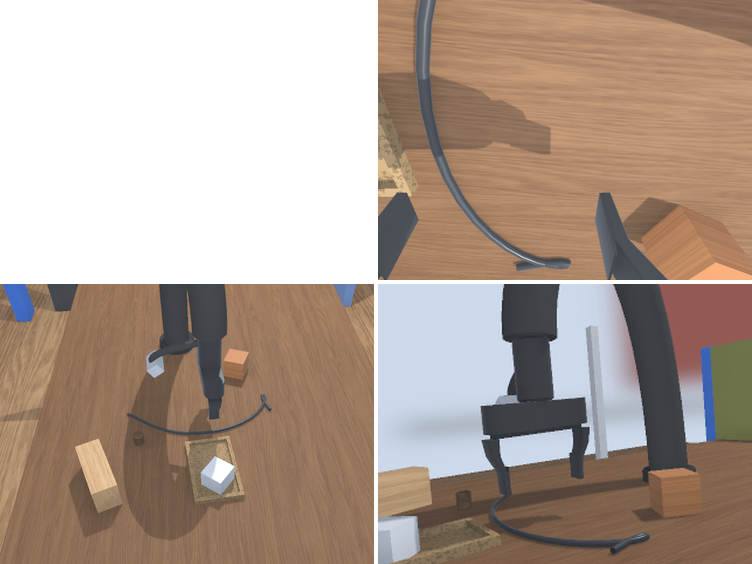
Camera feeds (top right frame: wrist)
| depth to the block at (696, 249) (centimetres) | 17.6 |
| depth at the surface at (593, 12) (centimetres) | 12.2 |
| depth at the surface at (518, 82) (centimetres) | 13.7 |
| the surface at (498, 267) / the block at (696, 249) distance (centimetres) | 17.4 |
| range to the surface at (522, 187) (centimetres) | 18.1 |
| camera depth of the surface at (488, 202) (centimetres) | 18.6 |
